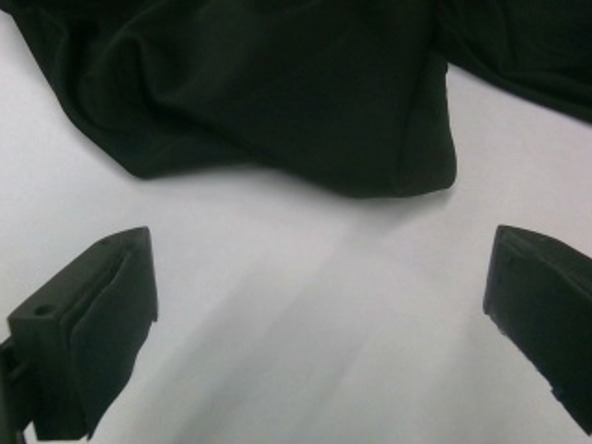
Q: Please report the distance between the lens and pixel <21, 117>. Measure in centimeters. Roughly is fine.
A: I'd estimate 17 centimeters.
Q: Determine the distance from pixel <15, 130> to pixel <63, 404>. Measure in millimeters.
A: The distance is about 153 millimeters.
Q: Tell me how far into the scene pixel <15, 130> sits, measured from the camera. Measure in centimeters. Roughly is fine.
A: About 17 centimeters from the camera.
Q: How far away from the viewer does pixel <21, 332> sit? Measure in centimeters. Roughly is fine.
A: Its depth is about 6 centimeters.
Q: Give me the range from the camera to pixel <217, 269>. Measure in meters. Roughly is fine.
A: 0.14 meters, roughly.
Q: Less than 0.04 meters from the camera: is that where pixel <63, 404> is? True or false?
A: False.
